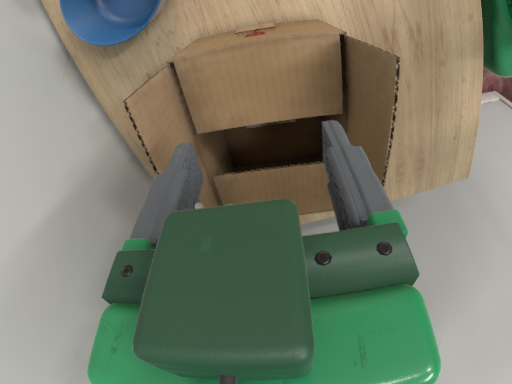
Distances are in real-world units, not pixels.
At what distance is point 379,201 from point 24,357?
13.18 inches

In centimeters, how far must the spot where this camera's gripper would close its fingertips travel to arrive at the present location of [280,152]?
27.8

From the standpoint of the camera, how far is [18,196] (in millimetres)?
209

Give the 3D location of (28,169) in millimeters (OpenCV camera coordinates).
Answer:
(-271, -27, 228)

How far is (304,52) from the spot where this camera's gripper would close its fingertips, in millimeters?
118

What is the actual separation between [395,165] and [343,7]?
0.299 m

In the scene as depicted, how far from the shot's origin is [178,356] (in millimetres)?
35

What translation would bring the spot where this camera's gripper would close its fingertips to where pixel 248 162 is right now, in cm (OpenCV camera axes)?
(-1.4, -2.5, 28.8)

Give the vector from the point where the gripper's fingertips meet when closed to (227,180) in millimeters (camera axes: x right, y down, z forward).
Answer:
(-36, 12, 154)

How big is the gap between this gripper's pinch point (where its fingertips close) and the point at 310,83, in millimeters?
115

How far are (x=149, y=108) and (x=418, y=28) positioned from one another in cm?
37.3

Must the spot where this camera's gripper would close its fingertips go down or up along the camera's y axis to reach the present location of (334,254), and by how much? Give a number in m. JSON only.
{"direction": "down", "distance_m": 0.042}

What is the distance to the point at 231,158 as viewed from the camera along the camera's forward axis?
17.28 inches

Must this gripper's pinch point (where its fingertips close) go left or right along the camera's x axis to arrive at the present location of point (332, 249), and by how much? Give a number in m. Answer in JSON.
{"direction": "right", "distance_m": 0.020}

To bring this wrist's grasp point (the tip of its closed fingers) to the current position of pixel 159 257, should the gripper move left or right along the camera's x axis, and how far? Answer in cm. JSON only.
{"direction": "left", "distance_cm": 2.1}

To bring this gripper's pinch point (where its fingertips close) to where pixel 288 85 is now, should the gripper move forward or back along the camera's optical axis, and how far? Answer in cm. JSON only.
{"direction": "forward", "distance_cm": 7.3}

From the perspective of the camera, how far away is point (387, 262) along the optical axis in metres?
0.062

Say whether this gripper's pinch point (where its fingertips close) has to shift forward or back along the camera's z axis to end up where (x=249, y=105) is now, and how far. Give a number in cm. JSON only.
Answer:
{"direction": "forward", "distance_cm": 8.8}

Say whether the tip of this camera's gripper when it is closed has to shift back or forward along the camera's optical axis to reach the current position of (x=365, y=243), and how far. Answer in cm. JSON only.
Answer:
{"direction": "back", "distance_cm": 8.8}

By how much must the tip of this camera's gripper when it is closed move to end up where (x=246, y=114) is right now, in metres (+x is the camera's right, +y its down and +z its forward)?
(-0.011, -0.051, 0.095)
